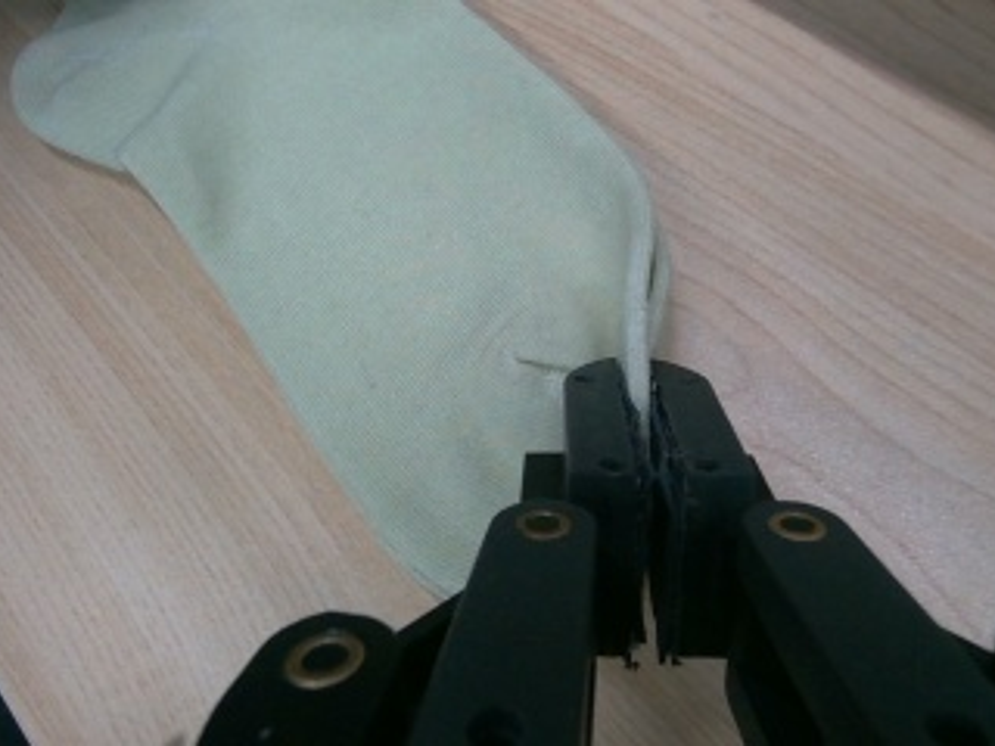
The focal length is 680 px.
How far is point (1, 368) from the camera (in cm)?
14.5
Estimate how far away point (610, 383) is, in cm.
9.2
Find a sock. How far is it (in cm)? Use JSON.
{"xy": [402, 197], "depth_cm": 12.3}
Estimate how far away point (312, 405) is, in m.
0.115
